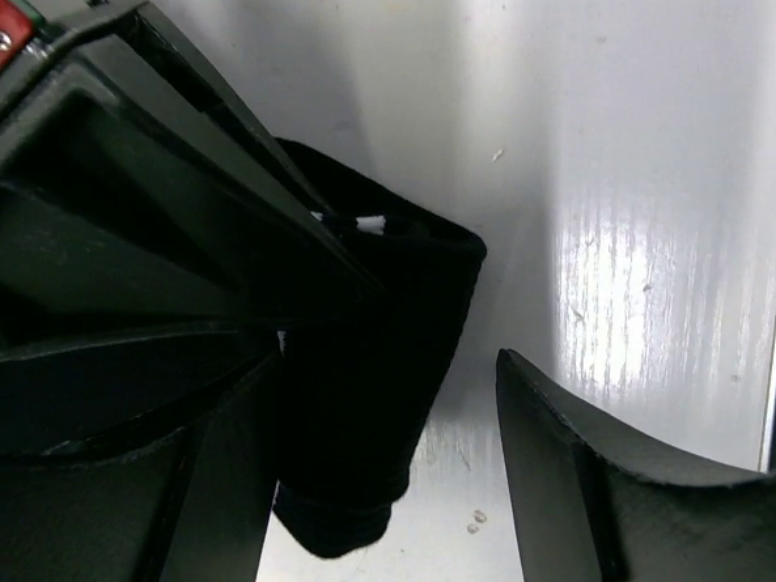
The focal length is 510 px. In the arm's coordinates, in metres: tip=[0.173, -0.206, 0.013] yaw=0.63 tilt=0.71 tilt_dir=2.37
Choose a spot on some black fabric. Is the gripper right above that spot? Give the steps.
Black fabric: at (368, 372)
Where the gripper would land: (396, 358)
Offset right in the picture ≈ -0.004 m
Offset up in the picture ≈ 0.002 m
Picture right, in the arm's axes = (cos(yaw), sin(yaw)) = (cos(0.63), sin(0.63)) = (0.808, 0.589)
Picture up, in the arm's axes = (-sin(yaw), cos(yaw)) = (-0.589, 0.808)
Move = offset right × picture right + offset up × picture up = -0.004 × (0.808, 0.589) + 0.002 × (-0.589, 0.808) = (-0.004, -0.001) m
Target = tip + move = (0.173, -0.206) + (-0.004, -0.001) = (0.169, -0.207) m
Distance to move = √((-0.004)² + (-0.001)²) = 0.004 m
Lined up (within 0.02 m)? 0.004 < 0.02, so yes
